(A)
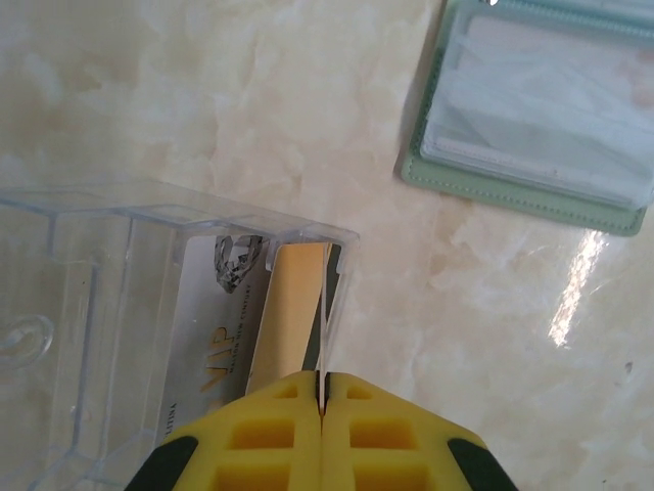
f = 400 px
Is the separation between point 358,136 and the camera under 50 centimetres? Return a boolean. true
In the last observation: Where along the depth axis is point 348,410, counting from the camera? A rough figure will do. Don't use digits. seven centimetres
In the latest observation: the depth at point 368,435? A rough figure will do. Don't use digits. seven centimetres
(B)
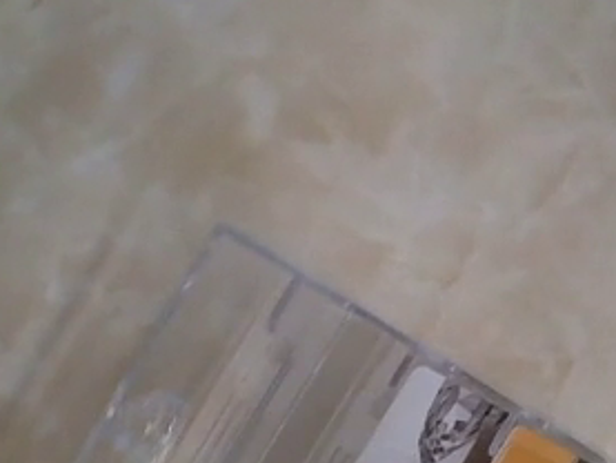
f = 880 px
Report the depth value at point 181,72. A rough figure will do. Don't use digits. thirty-two centimetres
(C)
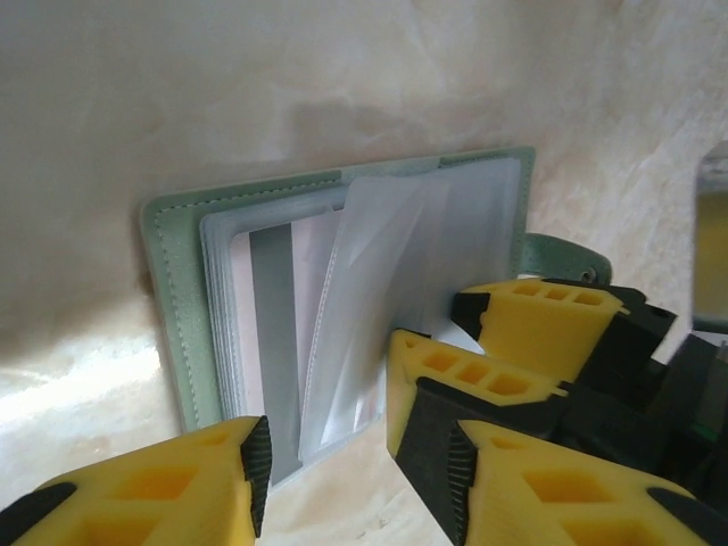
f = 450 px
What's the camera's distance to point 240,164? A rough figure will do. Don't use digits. twelve centimetres
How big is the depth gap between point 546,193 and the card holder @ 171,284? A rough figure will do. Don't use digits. eleven centimetres
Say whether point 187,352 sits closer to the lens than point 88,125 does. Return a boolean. false
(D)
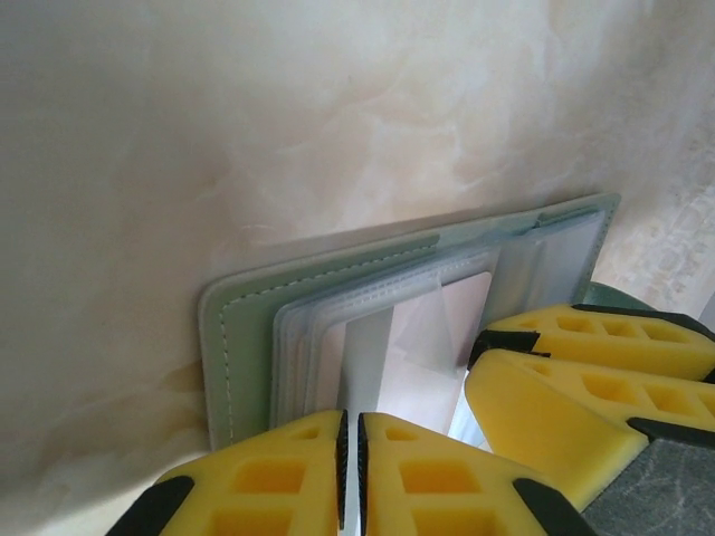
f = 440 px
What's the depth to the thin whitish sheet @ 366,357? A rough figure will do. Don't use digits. ten centimetres
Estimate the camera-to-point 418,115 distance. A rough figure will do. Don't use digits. nine centimetres
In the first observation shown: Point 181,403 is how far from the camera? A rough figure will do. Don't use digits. fifteen centimetres
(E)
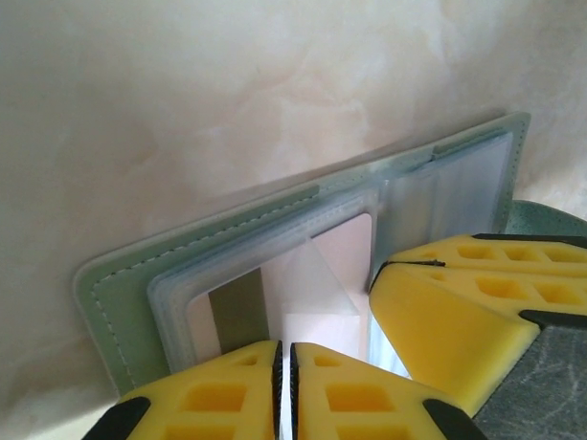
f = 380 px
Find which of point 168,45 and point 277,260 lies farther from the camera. point 277,260
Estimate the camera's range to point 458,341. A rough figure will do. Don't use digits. nine centimetres
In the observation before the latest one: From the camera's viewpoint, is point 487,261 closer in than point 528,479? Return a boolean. false
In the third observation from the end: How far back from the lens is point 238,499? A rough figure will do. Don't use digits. seven centimetres
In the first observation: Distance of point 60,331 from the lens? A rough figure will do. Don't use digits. twenty-two centimetres
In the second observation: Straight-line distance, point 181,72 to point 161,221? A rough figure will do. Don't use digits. five centimetres
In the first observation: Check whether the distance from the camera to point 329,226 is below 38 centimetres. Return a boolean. true
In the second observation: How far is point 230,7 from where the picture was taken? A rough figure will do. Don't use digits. thirty-two centimetres
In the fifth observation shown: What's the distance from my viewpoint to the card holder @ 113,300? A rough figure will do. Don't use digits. seven centimetres
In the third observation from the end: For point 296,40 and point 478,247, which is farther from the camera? point 478,247
